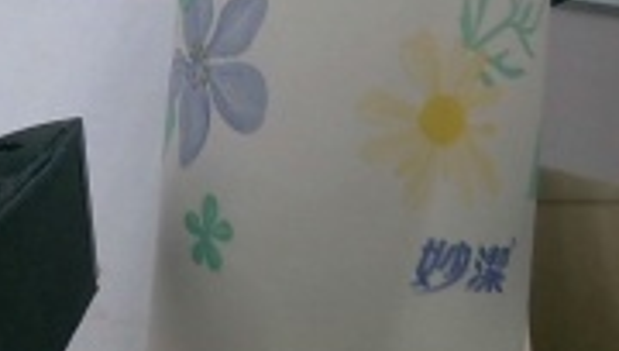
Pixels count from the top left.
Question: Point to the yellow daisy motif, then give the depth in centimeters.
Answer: <435, 125>, 7 centimeters

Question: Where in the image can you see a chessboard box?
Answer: I can't spot any chessboard box.

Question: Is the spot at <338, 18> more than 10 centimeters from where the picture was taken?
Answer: No

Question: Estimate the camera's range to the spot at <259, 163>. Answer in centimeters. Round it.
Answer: Approx. 7 centimeters

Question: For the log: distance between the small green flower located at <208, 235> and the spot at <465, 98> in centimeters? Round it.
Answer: Approx. 3 centimeters

